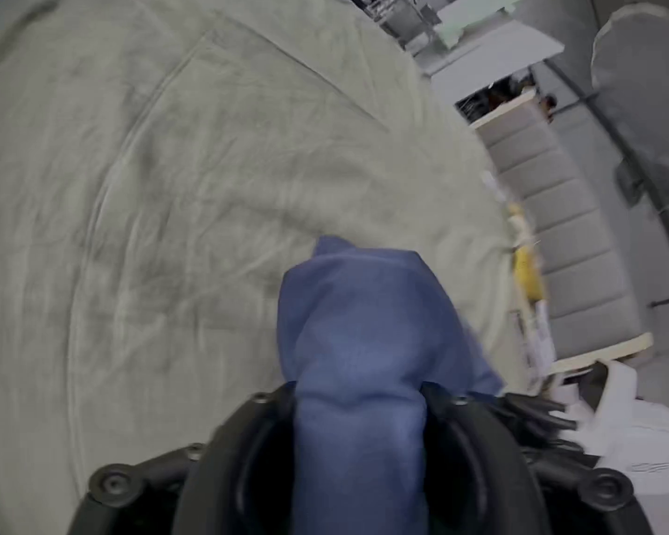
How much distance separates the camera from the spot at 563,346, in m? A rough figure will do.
Depth: 0.63 m.
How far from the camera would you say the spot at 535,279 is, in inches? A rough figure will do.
Roughly 20 in from the viewpoint.
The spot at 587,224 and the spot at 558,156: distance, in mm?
Around 307 mm.
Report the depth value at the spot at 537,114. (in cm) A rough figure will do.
Estimated at 80 cm.
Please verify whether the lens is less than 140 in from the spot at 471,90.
Yes.
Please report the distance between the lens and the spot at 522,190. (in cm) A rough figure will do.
I'd say 83 cm.
